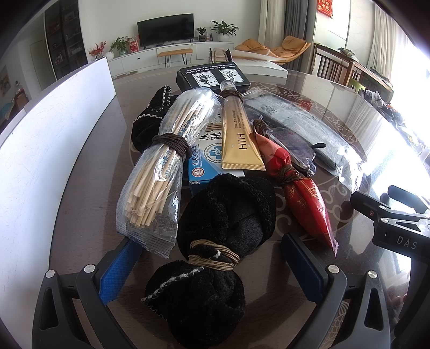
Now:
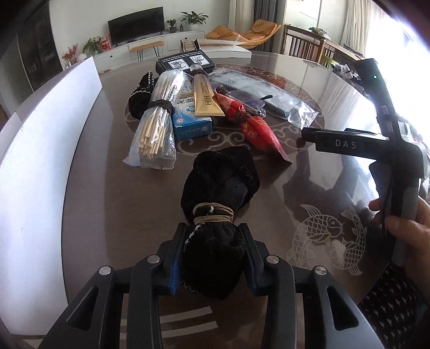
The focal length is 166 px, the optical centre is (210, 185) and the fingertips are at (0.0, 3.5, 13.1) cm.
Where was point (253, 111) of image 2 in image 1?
[302, 167]
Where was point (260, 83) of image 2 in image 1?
[305, 116]
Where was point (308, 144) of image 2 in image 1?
[356, 213]
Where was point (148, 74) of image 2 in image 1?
[163, 89]
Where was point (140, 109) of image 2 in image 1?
[147, 140]
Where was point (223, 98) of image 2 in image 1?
[265, 142]
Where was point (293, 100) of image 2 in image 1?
[341, 144]
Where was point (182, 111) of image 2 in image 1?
[204, 154]
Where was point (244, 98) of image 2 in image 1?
[289, 141]
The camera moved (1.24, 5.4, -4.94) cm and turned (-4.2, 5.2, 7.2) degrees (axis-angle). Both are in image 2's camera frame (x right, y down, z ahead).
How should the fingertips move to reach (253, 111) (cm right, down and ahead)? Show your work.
Same point in image 1: (302, 167)
Lens distortion: too large to triangulate
Depth ≈ 18.4 cm
Right of the camera ≈ 5.3 cm
Down from the camera ≈ -9.1 cm
From the fingertips = (right, down, depth) - fingertips = (5.3, -9.1, 18.4) - (0.0, 3.5, 13.1) = (5.3, -12.6, 5.3) cm
Between the fingers? no
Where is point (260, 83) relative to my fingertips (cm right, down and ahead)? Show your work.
Same point in image 1: (305, 116)
Lens distortion: too large to triangulate
Depth ≈ 24.8 cm
Right of the camera ≈ 9.1 cm
Down from the camera ≈ -18.5 cm
From the fingertips = (right, down, depth) - fingertips = (9.1, -18.5, 24.8) - (0.0, 3.5, 13.1) = (9.1, -22.0, 11.7) cm
Between the fingers? no
